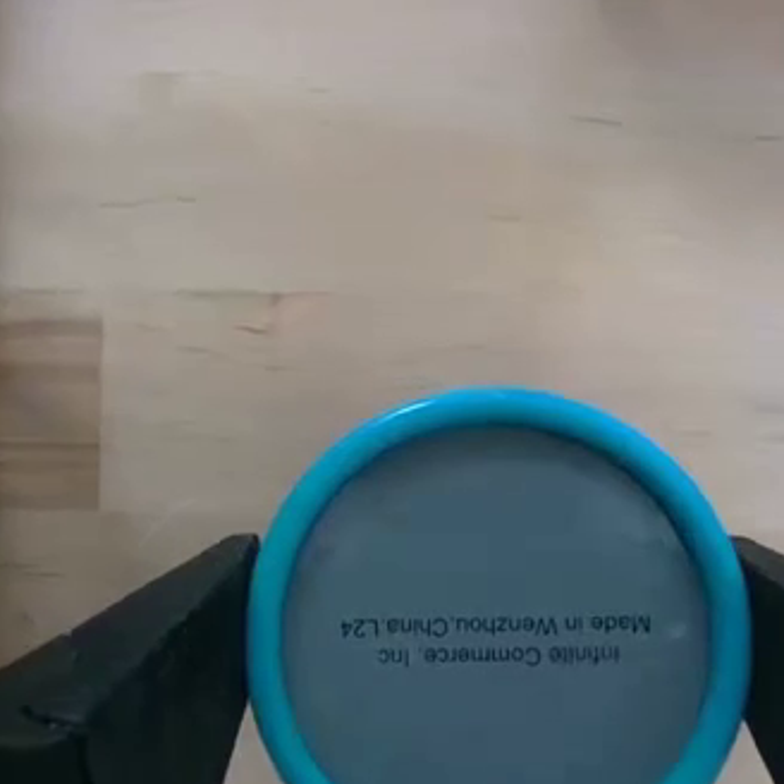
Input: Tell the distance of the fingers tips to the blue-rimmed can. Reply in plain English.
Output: 1.5 cm in a straight line.
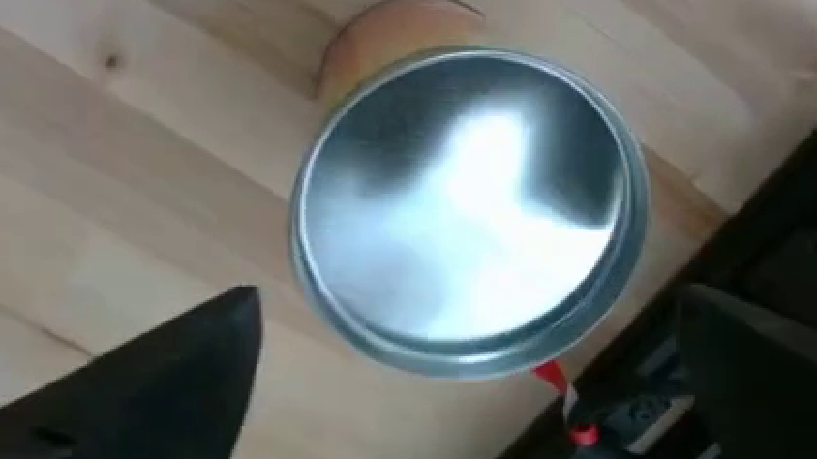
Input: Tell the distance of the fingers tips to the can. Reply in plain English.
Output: 2.7 cm in a straight line.
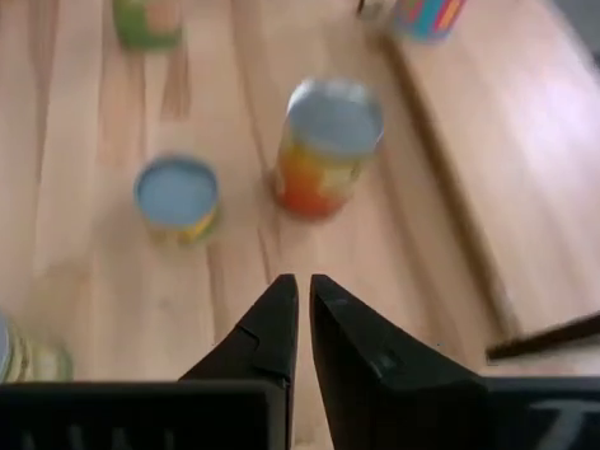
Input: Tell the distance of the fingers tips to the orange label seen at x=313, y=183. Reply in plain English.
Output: 19.5 cm in a straight line.
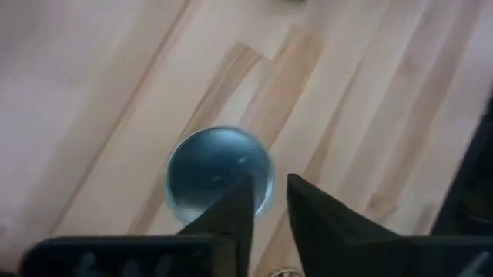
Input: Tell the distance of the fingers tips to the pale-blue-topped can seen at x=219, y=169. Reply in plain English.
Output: 5.0 cm in a straight line.
